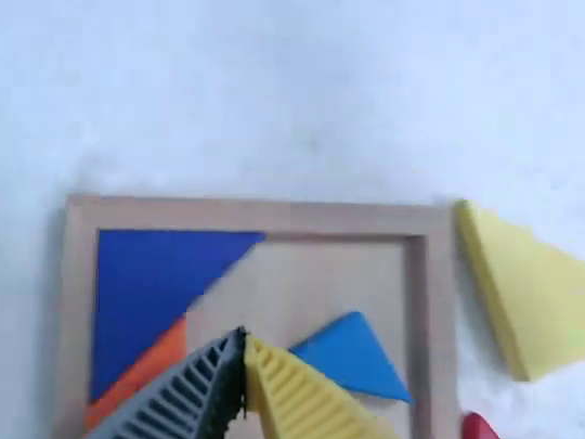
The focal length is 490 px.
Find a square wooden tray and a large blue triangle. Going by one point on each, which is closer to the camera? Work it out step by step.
Square wooden tray: pixel (329, 260), depth ≈ 16.2 cm
Large blue triangle: pixel (154, 273), depth ≈ 14.1 cm
Depths: 14.1 < 16.2
Closer to the camera: large blue triangle
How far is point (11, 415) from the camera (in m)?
0.137
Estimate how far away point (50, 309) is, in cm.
14.2
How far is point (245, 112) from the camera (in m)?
0.162
